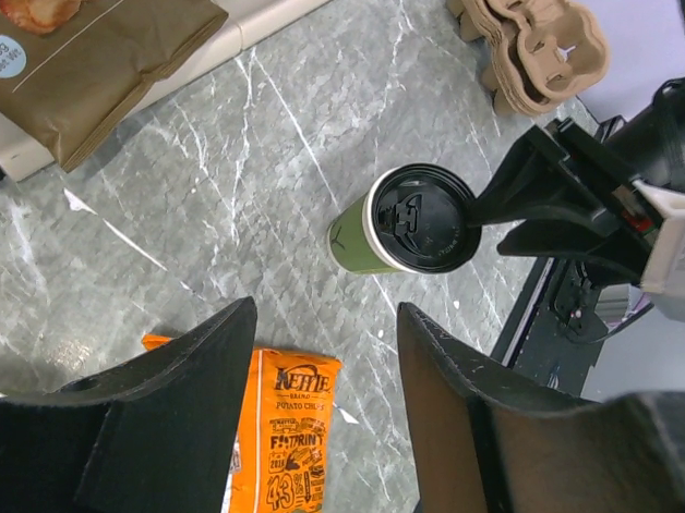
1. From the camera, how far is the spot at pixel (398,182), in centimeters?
It's 34.1 cm away.
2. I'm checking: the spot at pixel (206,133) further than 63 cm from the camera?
nope
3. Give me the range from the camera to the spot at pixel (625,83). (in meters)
Depth: 0.662 m.
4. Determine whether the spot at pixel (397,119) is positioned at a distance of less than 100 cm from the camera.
yep
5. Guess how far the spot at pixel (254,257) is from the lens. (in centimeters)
It's about 39.2 cm away.
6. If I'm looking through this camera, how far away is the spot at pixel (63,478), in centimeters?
About 5.4 cm from the camera.
